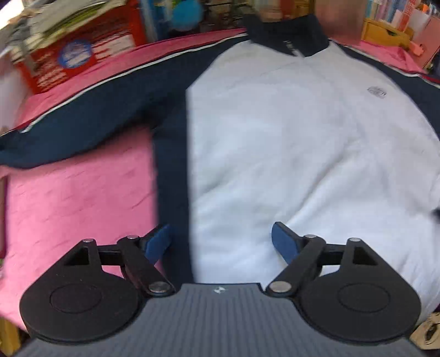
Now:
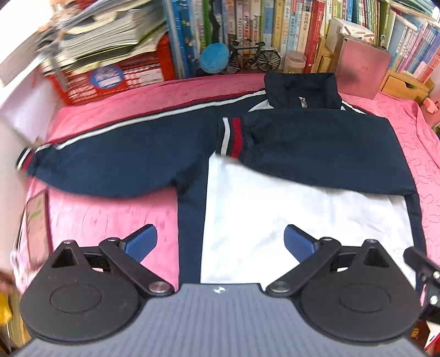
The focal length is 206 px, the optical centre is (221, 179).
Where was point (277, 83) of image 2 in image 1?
[257, 25]
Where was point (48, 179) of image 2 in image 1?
[11, 162]
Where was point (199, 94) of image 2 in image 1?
[174, 50]
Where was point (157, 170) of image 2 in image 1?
[126, 112]
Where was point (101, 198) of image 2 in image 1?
[61, 164]
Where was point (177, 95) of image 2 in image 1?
[149, 55]
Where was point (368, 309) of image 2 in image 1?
on the gripper
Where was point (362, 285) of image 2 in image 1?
on the gripper
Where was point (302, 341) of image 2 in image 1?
on the gripper
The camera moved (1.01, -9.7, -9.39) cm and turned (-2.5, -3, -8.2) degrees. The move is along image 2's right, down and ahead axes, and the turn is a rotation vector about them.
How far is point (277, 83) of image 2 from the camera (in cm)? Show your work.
In image 1: (257, 25)
Lens distortion: too large to triangulate
Depth by eye ~ 38.5 cm
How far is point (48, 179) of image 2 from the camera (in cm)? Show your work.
In image 1: (11, 162)
Lens distortion: too large to triangulate
Depth by eye ~ 32.7 cm
